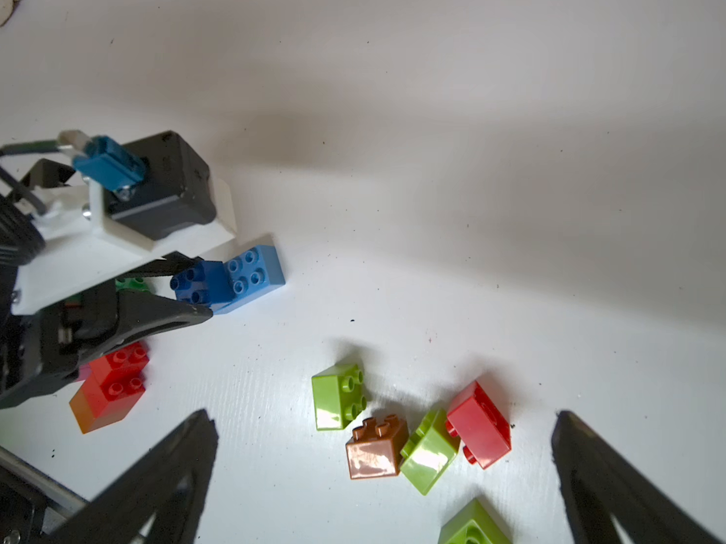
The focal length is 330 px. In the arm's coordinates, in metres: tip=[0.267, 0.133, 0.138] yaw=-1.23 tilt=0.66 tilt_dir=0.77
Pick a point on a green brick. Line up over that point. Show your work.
Green brick: pixel (428, 452)
Where the gripper would land: (441, 356)
Error right in the image ≈ -0.006 m
Error up in the image ≈ -0.049 m
Image right, in the arm's axes = (cos(yaw), sin(yaw)) = (cos(-1.23), sin(-1.23)) = (0.334, -0.942)
Image up, in the arm's axes = (-sin(yaw), cos(yaw)) = (0.942, 0.334)
Move = error right × image right + error up × image up = -0.006 × (0.334, -0.942) + (-0.049) × (0.942, 0.334) = (-0.048, -0.011) m
New position = tip + move = (0.267, 0.133) + (-0.048, -0.011) = (0.219, 0.122) m
Length of the move = √((-0.048)² + (-0.011)²) = 0.049 m
Lined up already (within 0.02 m)? 0.049 ≥ 0.02, so no
